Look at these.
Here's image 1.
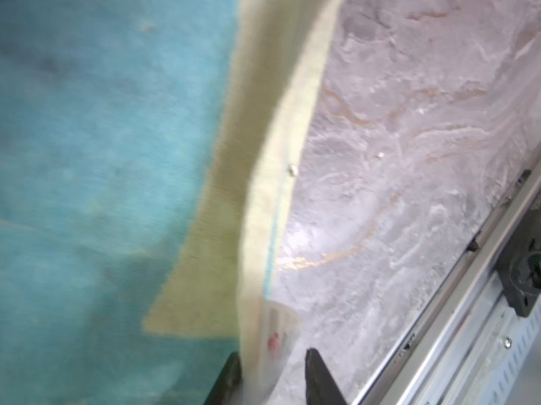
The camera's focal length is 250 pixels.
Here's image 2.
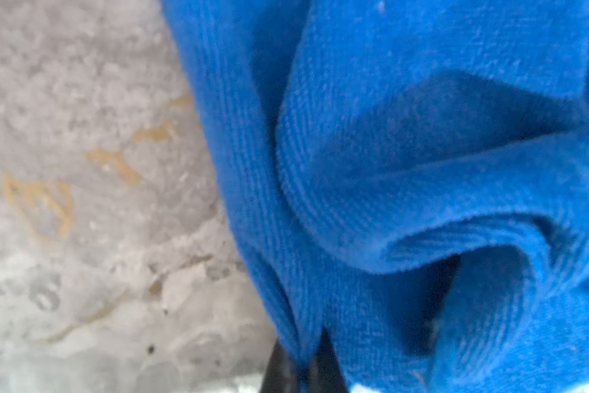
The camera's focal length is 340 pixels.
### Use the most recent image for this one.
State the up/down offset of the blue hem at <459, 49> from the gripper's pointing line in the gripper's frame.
Up: 73 mm

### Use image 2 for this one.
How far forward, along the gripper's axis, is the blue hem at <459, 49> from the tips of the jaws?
About 14 mm

